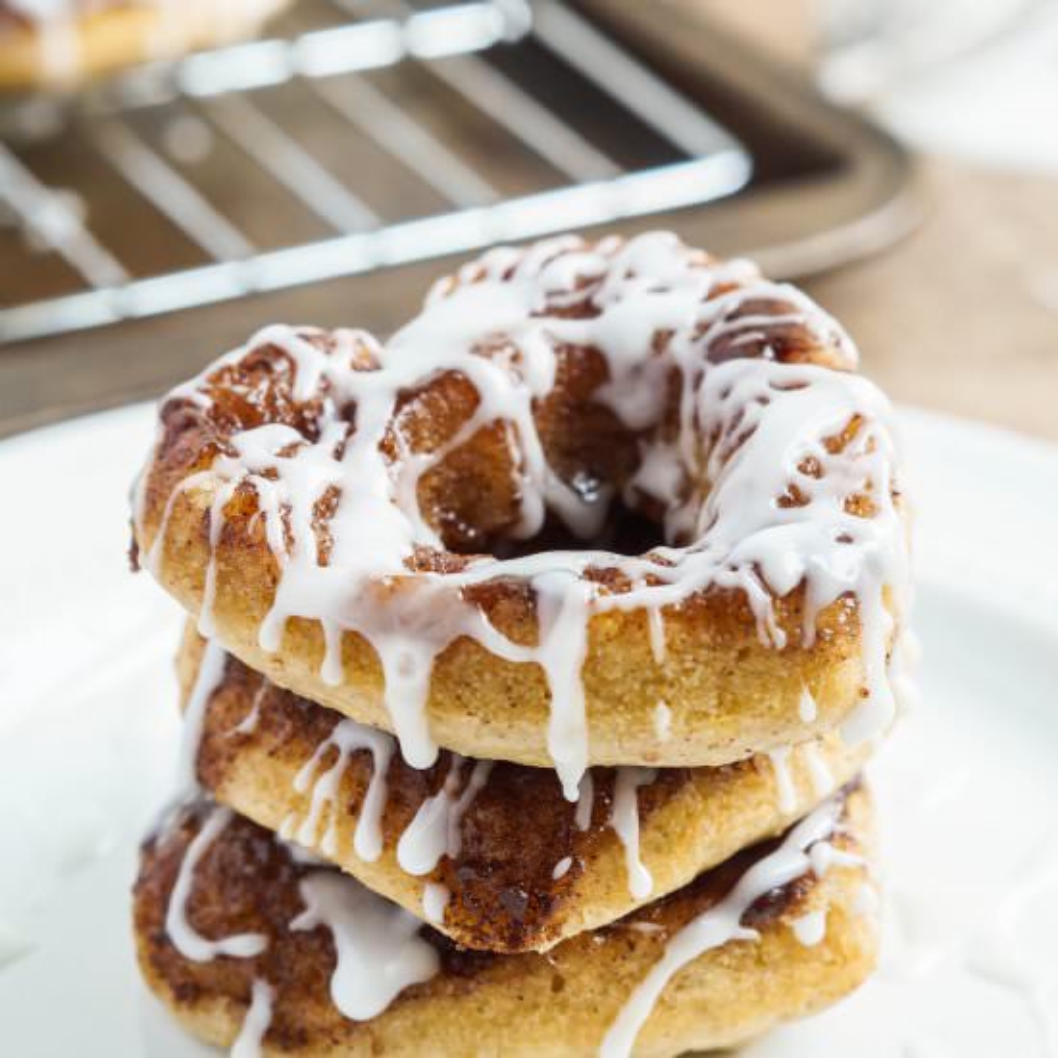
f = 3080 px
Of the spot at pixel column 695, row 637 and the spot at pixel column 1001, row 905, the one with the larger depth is the spot at pixel column 1001, row 905.
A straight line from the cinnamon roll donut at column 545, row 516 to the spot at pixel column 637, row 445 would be 15 millimetres long.
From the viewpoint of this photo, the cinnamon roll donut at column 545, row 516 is 392 millimetres away.
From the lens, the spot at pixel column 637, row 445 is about 396 millimetres away.
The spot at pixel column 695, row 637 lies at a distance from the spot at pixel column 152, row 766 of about 114 millimetres.
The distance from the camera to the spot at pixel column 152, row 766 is 431 millimetres.
